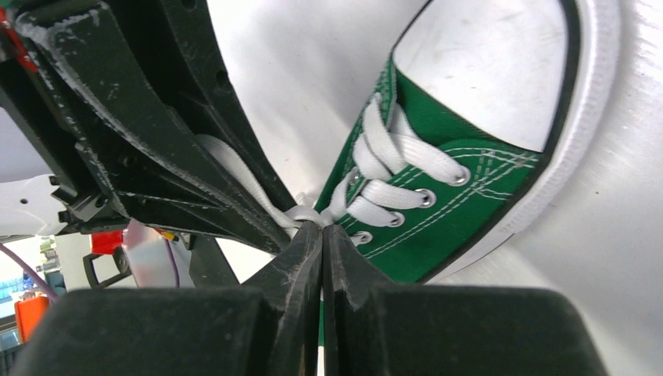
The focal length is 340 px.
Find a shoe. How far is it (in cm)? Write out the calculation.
Pixel: (471, 137)
Opposite edges: (380, 76), (570, 173)
Size in the image = sqrt((570 - 380)^2 + (173 - 76)^2) = 213 px
Real size: about 8.1 cm
Depth = focal length * real size / size in the image = 340 * 8.1 / 213 = 12.9 cm
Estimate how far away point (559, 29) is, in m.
0.099
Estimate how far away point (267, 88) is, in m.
0.285
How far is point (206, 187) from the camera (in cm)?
14.7
